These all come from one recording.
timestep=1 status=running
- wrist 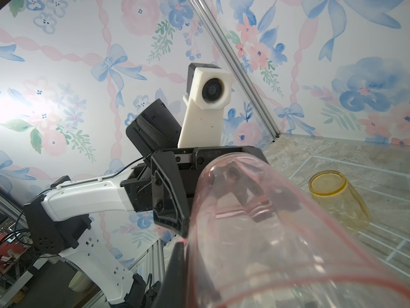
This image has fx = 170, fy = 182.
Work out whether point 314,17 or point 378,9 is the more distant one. point 314,17
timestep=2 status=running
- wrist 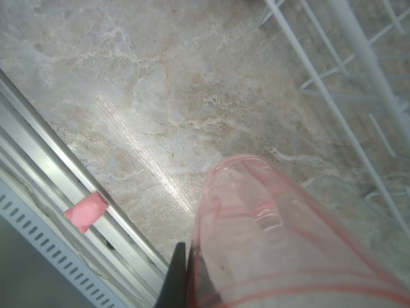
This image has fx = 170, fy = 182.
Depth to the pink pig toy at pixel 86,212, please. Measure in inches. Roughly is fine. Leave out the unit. 7
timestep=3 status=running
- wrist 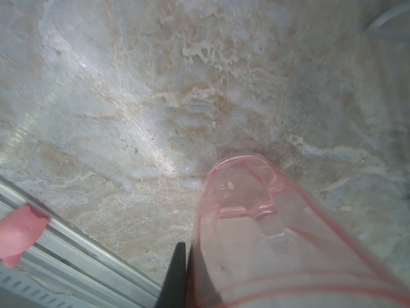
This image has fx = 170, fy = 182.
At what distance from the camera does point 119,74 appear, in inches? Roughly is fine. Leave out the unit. 4
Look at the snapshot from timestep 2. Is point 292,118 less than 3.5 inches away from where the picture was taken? nope
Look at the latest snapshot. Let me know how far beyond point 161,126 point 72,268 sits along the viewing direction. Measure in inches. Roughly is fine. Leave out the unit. 2
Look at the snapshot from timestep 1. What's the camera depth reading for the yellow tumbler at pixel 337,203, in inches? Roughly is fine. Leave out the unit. 13
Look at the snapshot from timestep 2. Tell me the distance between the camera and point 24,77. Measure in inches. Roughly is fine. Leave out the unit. 7
